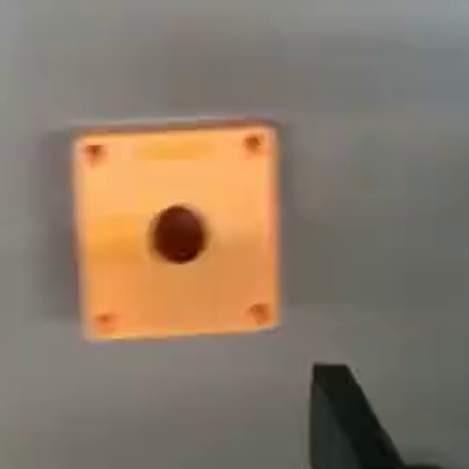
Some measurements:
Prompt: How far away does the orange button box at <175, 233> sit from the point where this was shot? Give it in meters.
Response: 0.265 meters

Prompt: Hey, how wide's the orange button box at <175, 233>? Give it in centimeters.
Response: 7.3 centimeters

